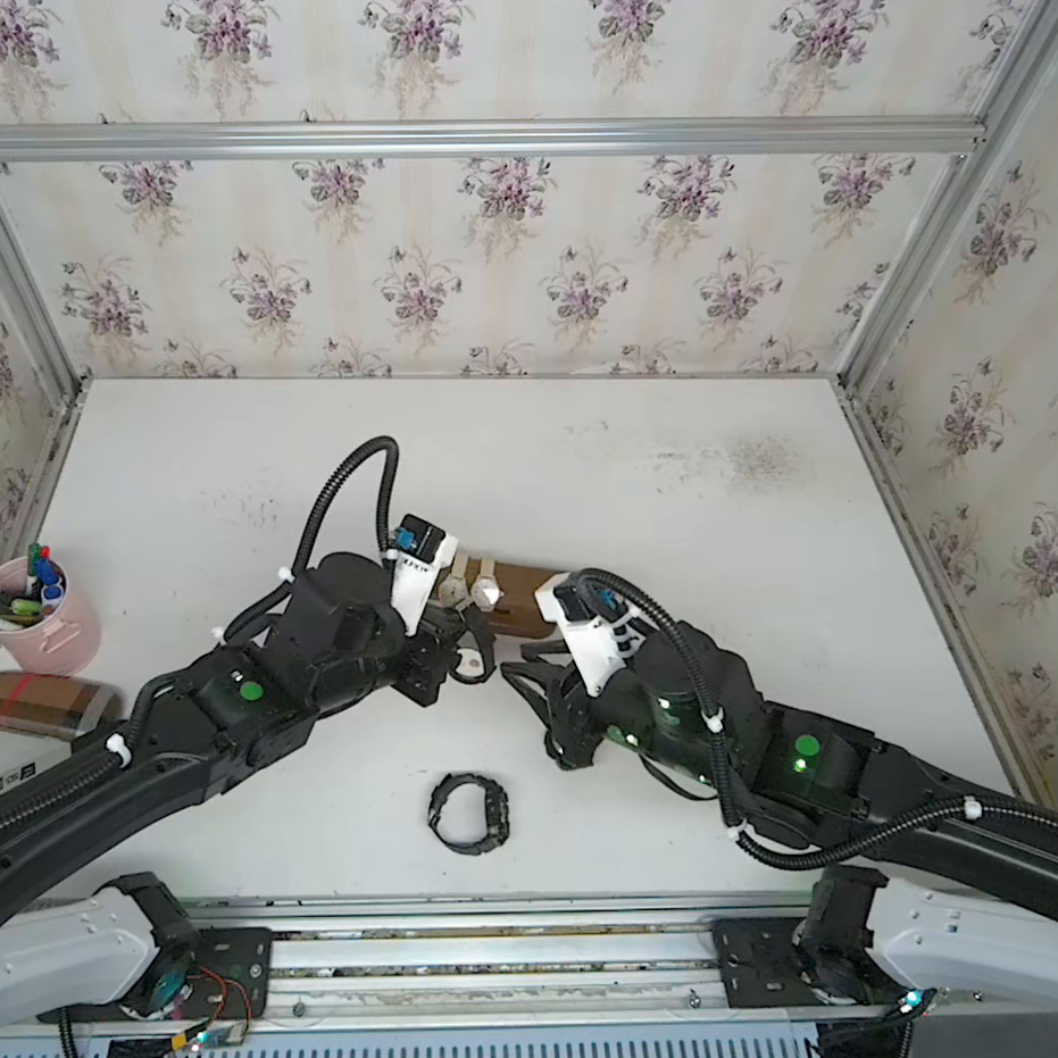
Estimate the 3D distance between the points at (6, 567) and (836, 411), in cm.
109.1
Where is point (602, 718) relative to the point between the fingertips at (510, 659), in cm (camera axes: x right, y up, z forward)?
6.2, -2.3, -9.4
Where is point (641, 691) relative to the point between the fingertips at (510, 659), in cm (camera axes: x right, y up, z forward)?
9.1, 0.0, -10.0
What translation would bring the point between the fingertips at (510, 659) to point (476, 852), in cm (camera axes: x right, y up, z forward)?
-2.7, -19.9, 6.3
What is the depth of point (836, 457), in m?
1.145
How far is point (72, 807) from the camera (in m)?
0.465
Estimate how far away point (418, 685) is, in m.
0.675
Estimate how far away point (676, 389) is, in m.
1.243
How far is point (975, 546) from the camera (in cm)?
102.3
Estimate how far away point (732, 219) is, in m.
1.076
